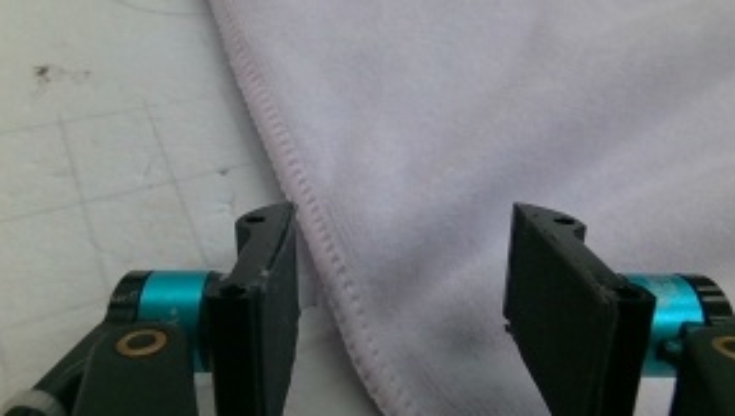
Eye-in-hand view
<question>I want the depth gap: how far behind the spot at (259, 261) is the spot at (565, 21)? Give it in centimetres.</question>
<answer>roughly 14 centimetres</answer>
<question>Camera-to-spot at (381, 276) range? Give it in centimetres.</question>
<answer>roughly 11 centimetres</answer>
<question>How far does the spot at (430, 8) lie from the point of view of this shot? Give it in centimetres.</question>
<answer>roughly 20 centimetres</answer>
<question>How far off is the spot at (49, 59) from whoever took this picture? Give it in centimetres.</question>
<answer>roughly 14 centimetres</answer>
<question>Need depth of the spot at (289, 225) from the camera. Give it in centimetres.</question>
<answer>roughly 9 centimetres</answer>
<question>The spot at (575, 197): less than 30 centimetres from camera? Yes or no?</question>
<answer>yes</answer>
